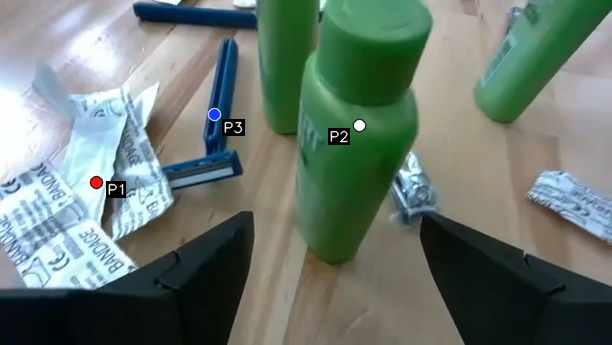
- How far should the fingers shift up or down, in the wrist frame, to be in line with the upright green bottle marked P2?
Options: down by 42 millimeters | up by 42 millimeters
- up by 42 millimeters
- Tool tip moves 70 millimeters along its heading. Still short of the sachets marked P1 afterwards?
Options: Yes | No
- No
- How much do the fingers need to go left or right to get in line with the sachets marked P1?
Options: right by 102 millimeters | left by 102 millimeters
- left by 102 millimeters
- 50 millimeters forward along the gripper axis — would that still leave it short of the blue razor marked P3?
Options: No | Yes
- Yes
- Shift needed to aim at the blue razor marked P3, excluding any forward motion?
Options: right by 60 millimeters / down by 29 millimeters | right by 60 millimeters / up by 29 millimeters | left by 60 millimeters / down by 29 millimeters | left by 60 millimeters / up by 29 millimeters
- left by 60 millimeters / up by 29 millimeters
